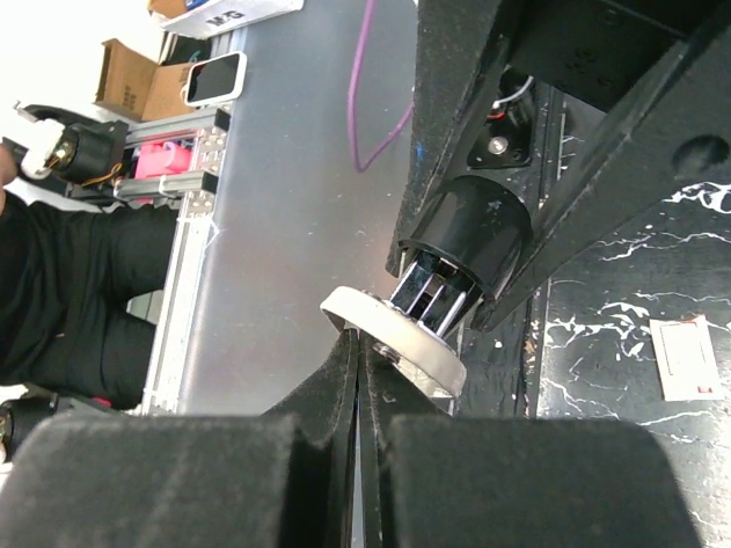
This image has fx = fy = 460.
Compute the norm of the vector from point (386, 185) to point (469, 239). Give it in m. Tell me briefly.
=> Approximately 0.472 m.
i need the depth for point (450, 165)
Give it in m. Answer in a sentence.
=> The camera is 0.117 m from point (450, 165).
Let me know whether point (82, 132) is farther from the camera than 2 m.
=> nope
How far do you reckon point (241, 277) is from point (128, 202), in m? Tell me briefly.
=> approx 0.446 m
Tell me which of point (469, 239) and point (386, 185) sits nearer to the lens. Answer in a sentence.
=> Point (469, 239) is closer to the camera.
